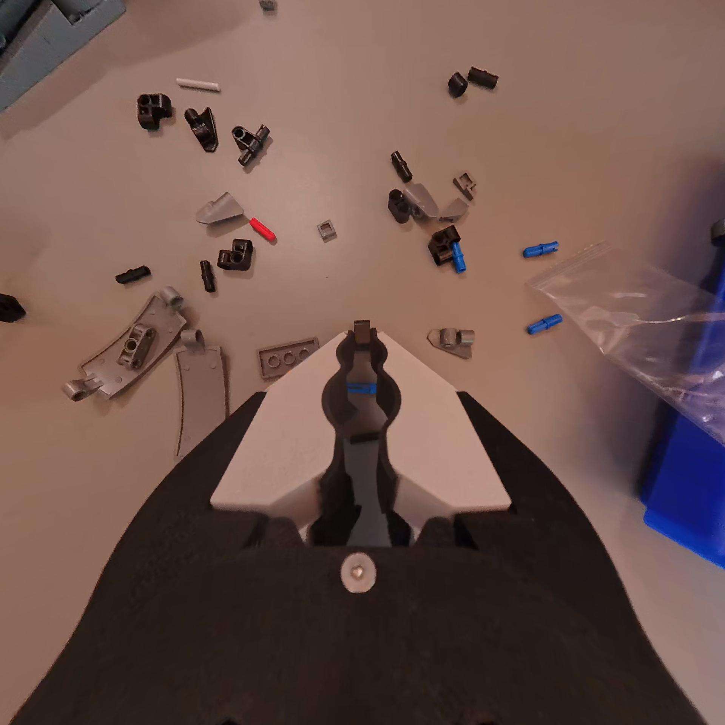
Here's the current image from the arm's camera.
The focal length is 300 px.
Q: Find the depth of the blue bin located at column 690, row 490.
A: 4.3 inches from the camera.
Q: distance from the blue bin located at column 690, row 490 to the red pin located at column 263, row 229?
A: The distance is about 8.4 inches.
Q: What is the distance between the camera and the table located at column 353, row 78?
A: Estimated at 6.8 inches.
